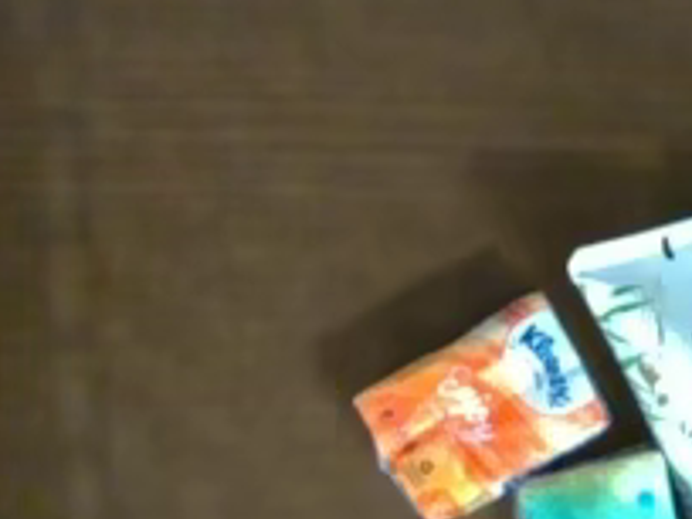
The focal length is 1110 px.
Looking through the camera, the spot at 646,55 is about 0.397 m away.
The depth of the spot at 456,89 is 0.406 m.
As the crow flies, the spot at 259,184 to the spot at 371,133 is 0.044 m.
Relative to the camera, the spot at 259,184 sits at a depth of 0.414 m.
The estimated depth of the spot at 605,35 from the camera is 0.400 m.
In the real scene, the spot at 456,89 and the spot at 605,35 are separated by 0.058 m, point to point.
